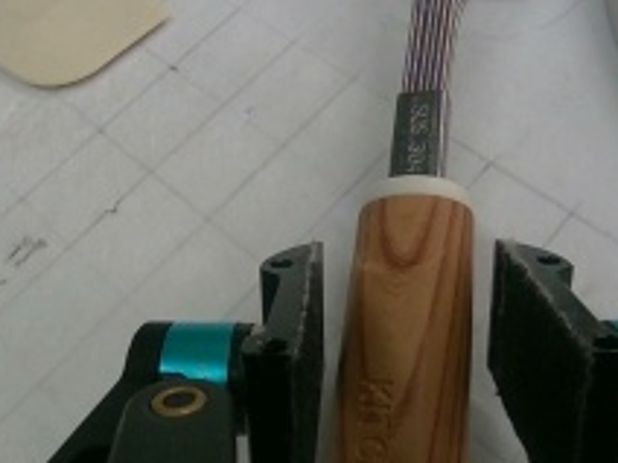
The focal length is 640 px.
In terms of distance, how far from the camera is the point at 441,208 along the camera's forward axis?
86 mm

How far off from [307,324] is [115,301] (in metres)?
0.068

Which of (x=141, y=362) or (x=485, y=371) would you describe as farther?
(x=485, y=371)

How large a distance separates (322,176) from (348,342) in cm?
6.2

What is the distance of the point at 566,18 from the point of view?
149 mm

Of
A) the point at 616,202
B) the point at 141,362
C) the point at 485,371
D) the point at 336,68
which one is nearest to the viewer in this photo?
the point at 141,362

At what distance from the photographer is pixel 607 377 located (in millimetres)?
64

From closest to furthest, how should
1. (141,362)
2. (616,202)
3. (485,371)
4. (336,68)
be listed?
(141,362) → (485,371) → (616,202) → (336,68)

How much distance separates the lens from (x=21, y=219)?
147mm

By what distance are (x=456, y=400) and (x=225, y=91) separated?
0.102 metres

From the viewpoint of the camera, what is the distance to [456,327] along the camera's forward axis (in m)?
0.080

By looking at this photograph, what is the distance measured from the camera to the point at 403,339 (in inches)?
3.08

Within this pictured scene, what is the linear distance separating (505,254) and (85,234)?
3.68 inches

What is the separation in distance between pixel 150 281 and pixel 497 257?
2.92 inches

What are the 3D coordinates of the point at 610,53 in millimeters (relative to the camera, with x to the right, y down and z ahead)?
(68, -40, 142)

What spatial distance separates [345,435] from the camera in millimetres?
79

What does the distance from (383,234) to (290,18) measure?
0.313 ft

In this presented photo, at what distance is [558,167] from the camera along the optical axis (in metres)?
0.131

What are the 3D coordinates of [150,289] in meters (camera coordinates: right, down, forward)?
(-0.033, 0.012, 0.133)

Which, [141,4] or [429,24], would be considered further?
[141,4]

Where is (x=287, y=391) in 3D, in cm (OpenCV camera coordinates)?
(-0.2, 1.7, 6.8)

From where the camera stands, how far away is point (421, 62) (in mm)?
113
